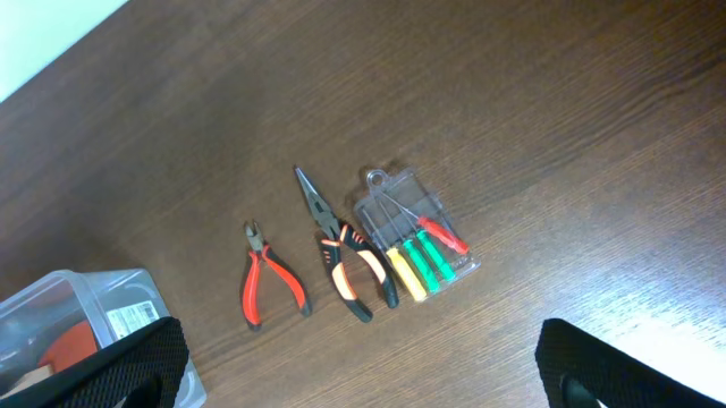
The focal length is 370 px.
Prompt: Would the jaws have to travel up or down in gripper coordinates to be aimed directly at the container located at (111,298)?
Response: down

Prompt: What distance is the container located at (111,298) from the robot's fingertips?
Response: 33.8 centimetres

